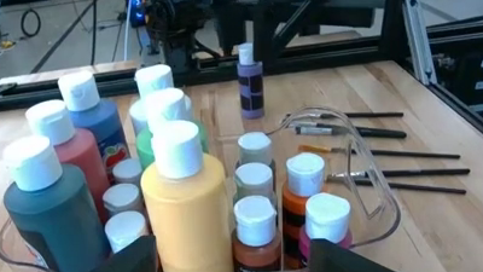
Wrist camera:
Operator: Side offset from my fingertips to the tall yellow bottle near column 182, row 180? (in inches)
Robot: Left by 0.7 in.
Operator: Is the separation between the small purple bottle near column 249, row 68 and the tool tip below 30 in?
[A] Yes
[B] No
Robot: A
